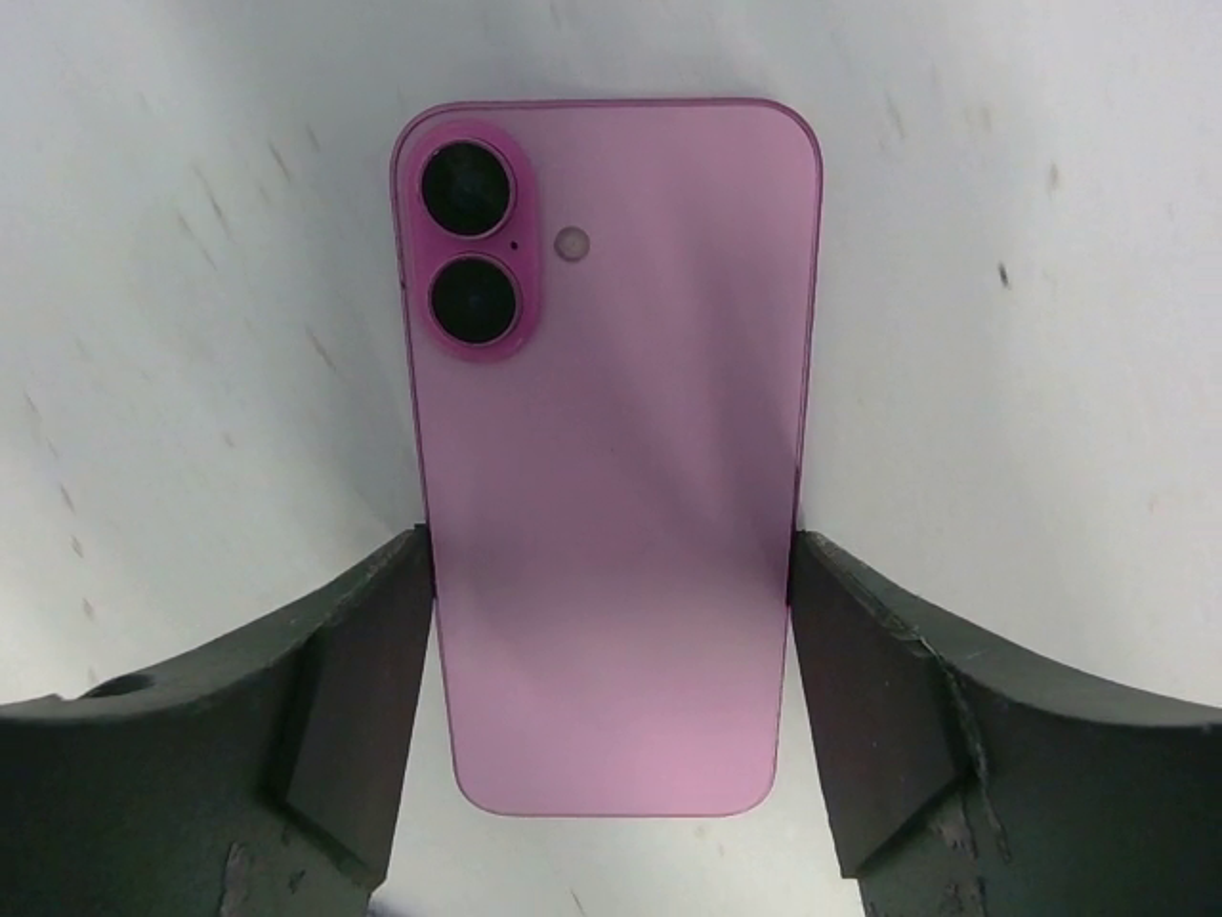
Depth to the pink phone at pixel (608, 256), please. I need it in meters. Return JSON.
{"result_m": 0.124}
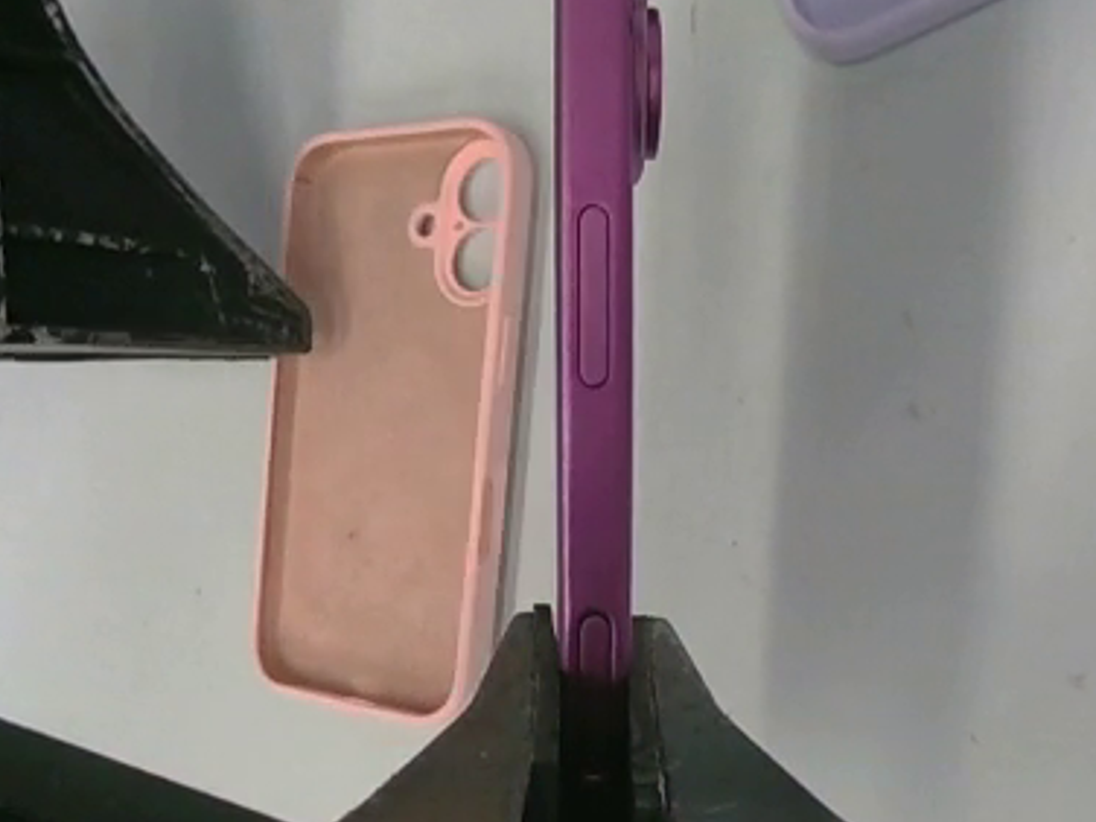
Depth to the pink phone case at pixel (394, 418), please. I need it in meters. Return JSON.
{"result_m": 0.305}
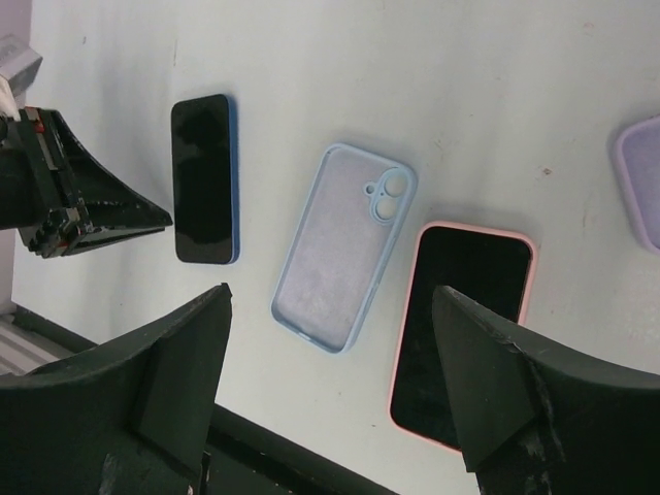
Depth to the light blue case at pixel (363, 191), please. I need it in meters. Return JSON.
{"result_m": 0.302}
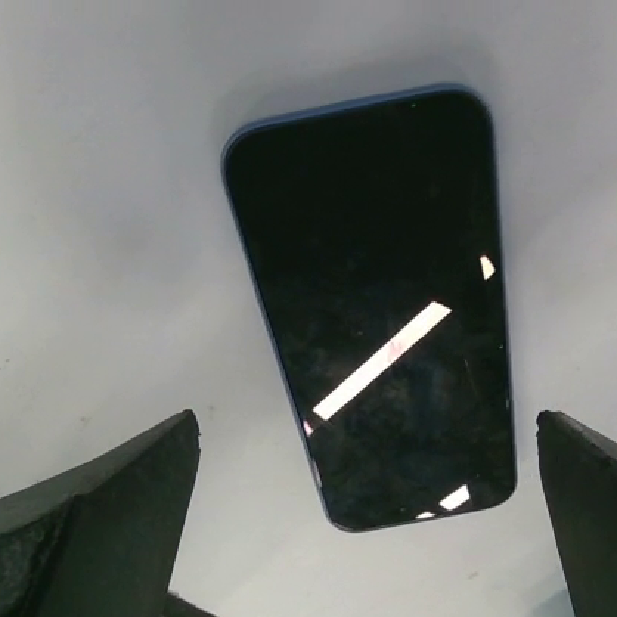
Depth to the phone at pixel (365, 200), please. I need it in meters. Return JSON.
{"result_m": 0.150}
